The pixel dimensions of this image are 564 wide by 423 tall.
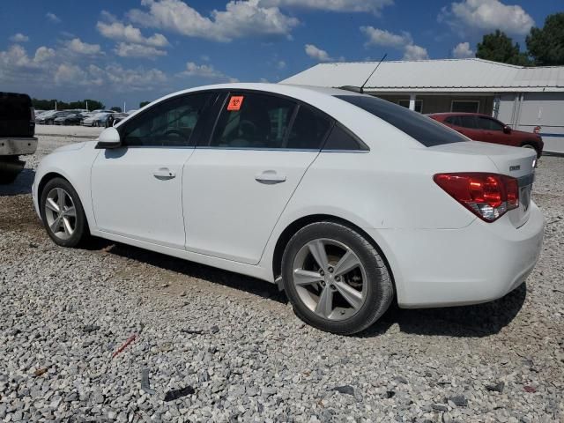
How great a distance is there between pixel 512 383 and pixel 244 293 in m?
2.03

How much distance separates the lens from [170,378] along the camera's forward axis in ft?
8.64

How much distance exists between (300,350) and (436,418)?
905 millimetres

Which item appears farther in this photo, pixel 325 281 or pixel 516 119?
pixel 516 119

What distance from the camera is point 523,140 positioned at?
16703 millimetres

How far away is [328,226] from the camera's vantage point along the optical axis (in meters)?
3.00

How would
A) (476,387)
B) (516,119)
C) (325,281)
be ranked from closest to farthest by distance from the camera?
(476,387)
(325,281)
(516,119)

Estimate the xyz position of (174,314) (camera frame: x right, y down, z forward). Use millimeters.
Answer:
(-773, 741, 3447)

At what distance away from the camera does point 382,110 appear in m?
3.38

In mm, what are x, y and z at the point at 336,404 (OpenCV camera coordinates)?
(279, 989, 2455)

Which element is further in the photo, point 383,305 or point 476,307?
point 476,307

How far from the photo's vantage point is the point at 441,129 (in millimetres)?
3602

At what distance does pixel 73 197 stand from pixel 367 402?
3.39 meters

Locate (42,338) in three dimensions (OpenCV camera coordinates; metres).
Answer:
(-1.51, 0.80, 3.02)

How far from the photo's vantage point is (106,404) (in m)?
2.40

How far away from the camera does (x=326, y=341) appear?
10.1 feet

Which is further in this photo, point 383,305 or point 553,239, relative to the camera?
point 553,239

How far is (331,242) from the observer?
3.02m

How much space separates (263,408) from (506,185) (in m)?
1.82

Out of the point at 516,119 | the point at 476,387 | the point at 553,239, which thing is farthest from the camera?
the point at 516,119

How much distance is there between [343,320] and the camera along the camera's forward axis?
307cm

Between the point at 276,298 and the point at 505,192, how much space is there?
188 cm

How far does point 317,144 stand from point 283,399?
159 cm
